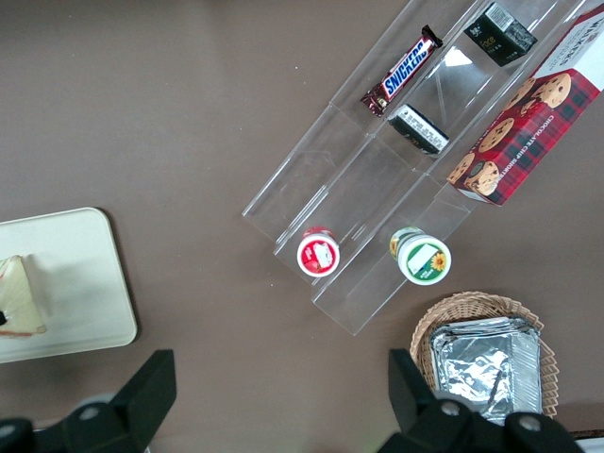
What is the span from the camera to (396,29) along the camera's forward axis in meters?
0.565

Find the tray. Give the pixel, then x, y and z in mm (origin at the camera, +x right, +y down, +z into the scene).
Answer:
(79, 284), at (-402, 107, 665)

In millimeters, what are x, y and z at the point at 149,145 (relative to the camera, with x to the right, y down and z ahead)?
(-258, -127, 614)

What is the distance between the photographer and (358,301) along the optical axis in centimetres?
62.0

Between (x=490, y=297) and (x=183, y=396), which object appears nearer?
(x=490, y=297)

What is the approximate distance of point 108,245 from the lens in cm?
64.7

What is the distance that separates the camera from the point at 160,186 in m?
0.627

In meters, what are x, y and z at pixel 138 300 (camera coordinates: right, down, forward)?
(-0.302, 0.137, 0.669)

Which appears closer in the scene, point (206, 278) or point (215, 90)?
point (215, 90)

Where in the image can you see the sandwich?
(22,293)

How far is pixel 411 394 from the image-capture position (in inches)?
4.31

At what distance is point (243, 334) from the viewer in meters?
0.669

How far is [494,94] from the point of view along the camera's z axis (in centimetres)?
53.0

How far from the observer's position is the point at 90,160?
2.041 ft

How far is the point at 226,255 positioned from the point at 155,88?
0.959 ft

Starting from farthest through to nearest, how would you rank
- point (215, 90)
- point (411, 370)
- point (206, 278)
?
point (206, 278) > point (215, 90) > point (411, 370)

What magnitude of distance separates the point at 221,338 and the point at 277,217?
0.800 feet

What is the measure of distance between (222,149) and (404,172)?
29.9 cm

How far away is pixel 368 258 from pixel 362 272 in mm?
25
